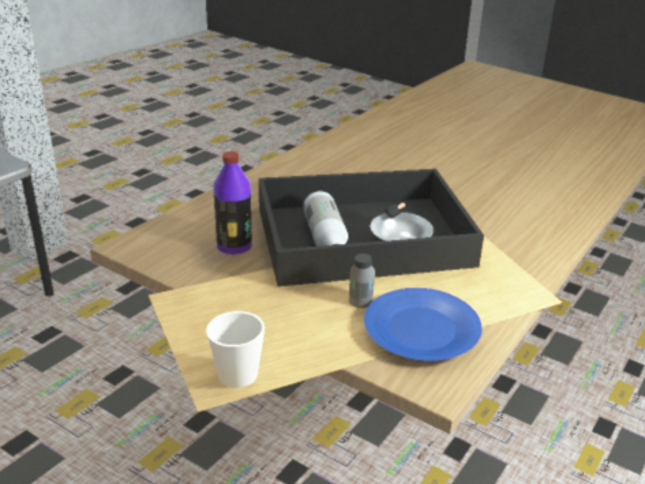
farther object (the plate at (423, 323) | the point at (221, 345)):
The plate at (423, 323).
the bowl at (400, 227) or the cup at (236, 359) farther away:
The bowl.
depth to the point at (265, 471):
6.1 feet.
depth reading for the bottle at (325, 220):
4.7 feet.
depth reading for the point at (415, 217):
5.0 feet.
closest to lens, the point at (21, 107) or the point at (232, 363):
The point at (232, 363).
far object the point at (236, 165) vs the point at (377, 408):
The point at (377, 408).
